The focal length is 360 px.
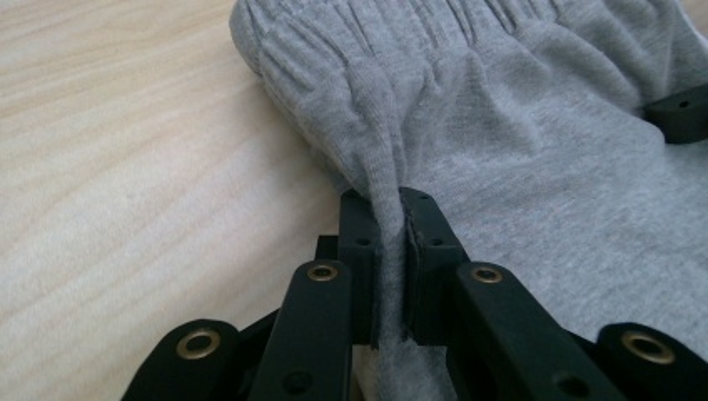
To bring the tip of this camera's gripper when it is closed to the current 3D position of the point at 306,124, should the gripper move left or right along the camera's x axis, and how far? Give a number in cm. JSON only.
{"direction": "left", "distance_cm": 2.3}

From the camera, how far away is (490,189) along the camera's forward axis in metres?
0.11

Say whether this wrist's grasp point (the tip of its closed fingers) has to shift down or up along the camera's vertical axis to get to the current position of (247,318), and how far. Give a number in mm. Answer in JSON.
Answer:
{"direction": "down", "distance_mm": 27}

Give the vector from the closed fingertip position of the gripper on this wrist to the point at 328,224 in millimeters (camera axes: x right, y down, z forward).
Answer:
(-18, 1, 3)

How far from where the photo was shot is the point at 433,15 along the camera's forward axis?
0.12 m

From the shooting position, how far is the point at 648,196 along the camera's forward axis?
4.71 inches

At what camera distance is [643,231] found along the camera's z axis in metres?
0.11

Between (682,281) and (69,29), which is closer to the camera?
(682,281)

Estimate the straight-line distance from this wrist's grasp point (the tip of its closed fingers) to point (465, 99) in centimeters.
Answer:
4.6

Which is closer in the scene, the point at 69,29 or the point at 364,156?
the point at 364,156

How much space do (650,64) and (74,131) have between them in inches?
7.97

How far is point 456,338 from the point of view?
2.82 inches

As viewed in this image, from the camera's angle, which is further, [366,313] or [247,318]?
[247,318]

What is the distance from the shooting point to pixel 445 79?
110 millimetres

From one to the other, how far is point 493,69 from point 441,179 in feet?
0.15

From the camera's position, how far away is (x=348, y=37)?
0.10m

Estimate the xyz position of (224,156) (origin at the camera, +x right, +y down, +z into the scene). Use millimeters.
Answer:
(-42, -14, 119)

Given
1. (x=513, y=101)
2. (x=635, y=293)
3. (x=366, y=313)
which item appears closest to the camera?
(x=366, y=313)

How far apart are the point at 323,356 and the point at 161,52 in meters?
0.13

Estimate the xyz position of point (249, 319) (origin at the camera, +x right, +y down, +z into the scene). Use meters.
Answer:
(-0.029, 0.034, 0.101)

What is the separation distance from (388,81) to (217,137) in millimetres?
60

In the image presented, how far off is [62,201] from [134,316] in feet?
0.13

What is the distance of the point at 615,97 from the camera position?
139 mm

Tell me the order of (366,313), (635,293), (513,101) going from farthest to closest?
(513,101)
(635,293)
(366,313)

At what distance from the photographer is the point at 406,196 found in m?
0.09

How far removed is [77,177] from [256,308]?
0.07m

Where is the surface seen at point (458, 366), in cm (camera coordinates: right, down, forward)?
(2.1, 3.3, 7.1)
